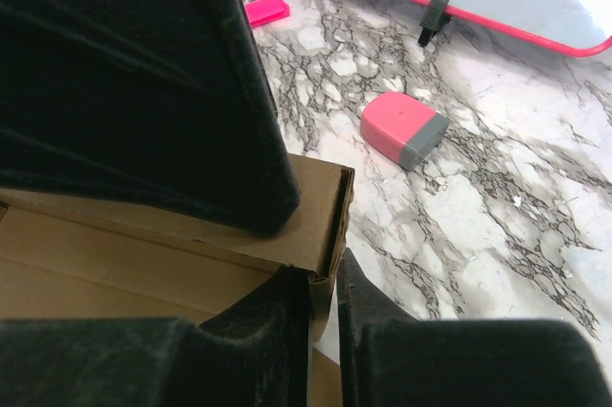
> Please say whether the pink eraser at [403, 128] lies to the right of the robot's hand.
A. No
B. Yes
B
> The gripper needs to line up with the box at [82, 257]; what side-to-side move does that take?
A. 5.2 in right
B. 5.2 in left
B
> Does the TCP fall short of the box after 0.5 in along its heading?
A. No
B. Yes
B
